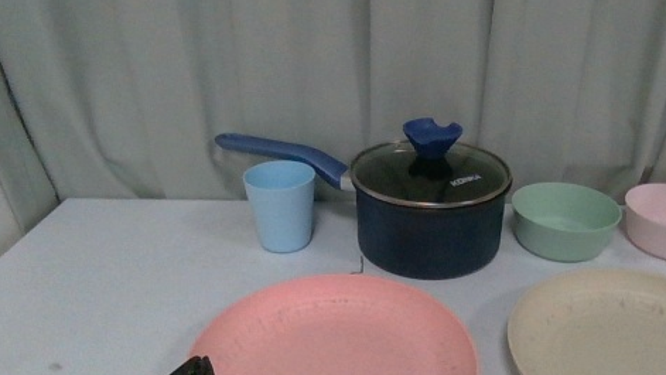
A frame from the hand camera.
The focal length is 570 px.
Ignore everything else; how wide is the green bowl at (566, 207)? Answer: 0.111 m
